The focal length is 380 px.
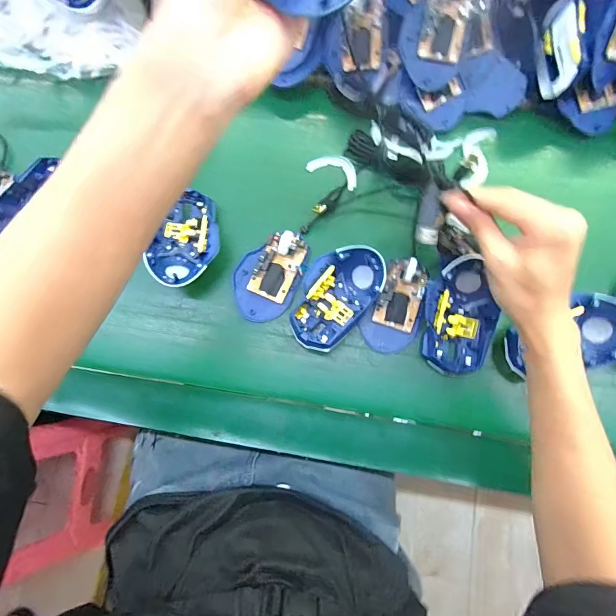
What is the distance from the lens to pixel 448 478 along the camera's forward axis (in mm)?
394

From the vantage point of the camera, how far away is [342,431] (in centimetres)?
41.0

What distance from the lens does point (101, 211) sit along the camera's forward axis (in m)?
0.20

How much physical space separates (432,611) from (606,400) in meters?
0.93

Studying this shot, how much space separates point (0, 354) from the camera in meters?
0.21

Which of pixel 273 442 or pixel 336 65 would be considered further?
pixel 336 65

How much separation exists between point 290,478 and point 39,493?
0.98 meters

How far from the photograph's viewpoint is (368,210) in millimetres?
465

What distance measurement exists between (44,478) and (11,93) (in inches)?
39.08

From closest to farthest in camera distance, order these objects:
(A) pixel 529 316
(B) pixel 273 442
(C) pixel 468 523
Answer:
(A) pixel 529 316 < (B) pixel 273 442 < (C) pixel 468 523

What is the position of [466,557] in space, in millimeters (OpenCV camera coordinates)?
(424, 667, 1024)

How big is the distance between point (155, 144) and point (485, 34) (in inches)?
16.91

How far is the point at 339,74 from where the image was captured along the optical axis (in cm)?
46.5

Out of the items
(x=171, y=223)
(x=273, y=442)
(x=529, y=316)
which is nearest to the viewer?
(x=529, y=316)

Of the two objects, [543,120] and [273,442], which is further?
[543,120]

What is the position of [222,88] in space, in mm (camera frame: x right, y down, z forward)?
(-44, -114, 199)

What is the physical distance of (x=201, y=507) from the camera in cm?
41.9

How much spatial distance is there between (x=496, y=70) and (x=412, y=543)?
1.09m

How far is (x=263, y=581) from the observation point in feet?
1.16

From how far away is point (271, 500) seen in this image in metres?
0.43

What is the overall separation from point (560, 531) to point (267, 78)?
392 mm

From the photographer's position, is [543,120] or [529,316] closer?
[529,316]

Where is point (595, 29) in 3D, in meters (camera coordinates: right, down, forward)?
(0.289, -0.280, 0.385)
